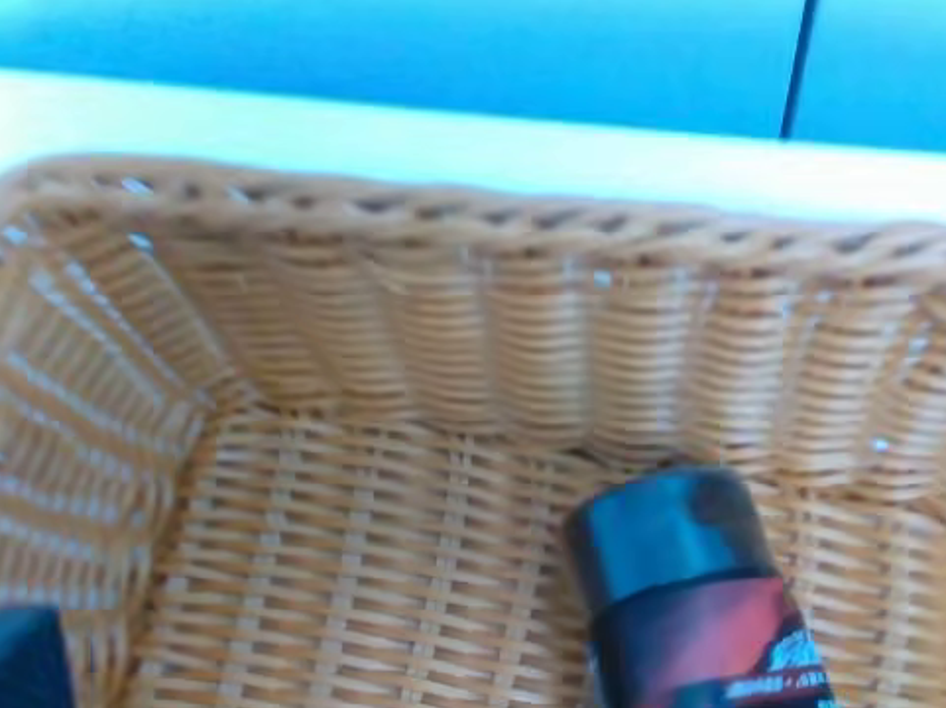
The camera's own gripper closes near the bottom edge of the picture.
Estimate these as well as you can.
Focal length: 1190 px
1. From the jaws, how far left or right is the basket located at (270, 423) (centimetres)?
left by 6.9 centimetres
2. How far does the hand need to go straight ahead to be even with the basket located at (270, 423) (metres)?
0.198 metres
